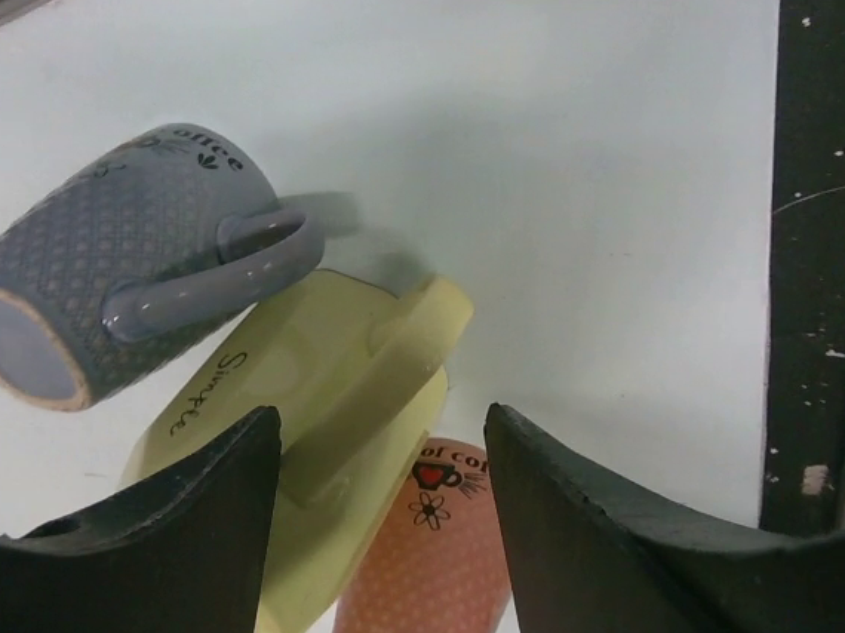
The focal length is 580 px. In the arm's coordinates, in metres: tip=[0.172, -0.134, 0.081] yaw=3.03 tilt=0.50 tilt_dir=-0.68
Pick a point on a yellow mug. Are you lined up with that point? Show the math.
Yellow mug: at (337, 438)
Going straight down, the gripper lands at: (383, 417)
Offset right in the image ≈ -0.008 m
Offset up in the image ≈ -0.002 m
Image right, in the arm's axes = (cos(yaw), sin(yaw)) = (cos(3.03), sin(3.03)) = (-0.994, 0.111)
Image up, in the arm's axes = (-sin(yaw), cos(yaw)) = (-0.111, -0.994)
Move = offset right × image right + offset up × image up = -0.008 × (-0.994, 0.111) + (-0.002) × (-0.111, -0.994) = (0.008, 0.001) m
New position = tip + move = (0.172, -0.134) + (0.008, 0.001) = (0.180, -0.133) m
Distance to move = √(0.008² + 0.001²) = 0.008 m
Lined up (within 0.02 m)? 0.008 < 0.02, so yes
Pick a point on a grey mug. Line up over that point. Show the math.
Grey mug: at (114, 245)
Going straight down, the gripper lands at: (383, 417)
Offset right in the image ≈ -0.074 m
Offset up in the image ≈ 0.036 m
Image right, in the arm's axes = (cos(yaw), sin(yaw)) = (cos(3.03), sin(3.03)) = (-0.994, 0.111)
Image up, in the arm's axes = (-sin(yaw), cos(yaw)) = (-0.111, -0.994)
Move = offset right × image right + offset up × image up = -0.074 × (-0.994, 0.111) + 0.036 × (-0.111, -0.994) = (0.070, -0.044) m
New position = tip + move = (0.172, -0.134) + (0.070, -0.044) = (0.242, -0.178) m
Distance to move = √(0.070² + (-0.044)²) = 0.083 m
Lined up already (within 0.02 m)? 0.083 ≥ 0.02, so no
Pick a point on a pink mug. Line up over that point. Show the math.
Pink mug: at (418, 584)
Going straight down, the gripper lands at: (383, 417)
Offset right in the image ≈ 0.010 m
Offset up in the image ≈ -0.078 m
Image right, in the arm's axes = (cos(yaw), sin(yaw)) = (cos(3.03), sin(3.03)) = (-0.994, 0.111)
Image up, in the arm's axes = (-sin(yaw), cos(yaw)) = (-0.111, -0.994)
Move = offset right × image right + offset up × image up = 0.010 × (-0.994, 0.111) + (-0.078) × (-0.111, -0.994) = (-0.001, 0.079) m
New position = tip + move = (0.172, -0.134) + (-0.001, 0.079) = (0.171, -0.055) m
Distance to move = √((-0.001)² + 0.079²) = 0.079 m
Lined up already (within 0.02 m)? 0.079 ≥ 0.02, so no
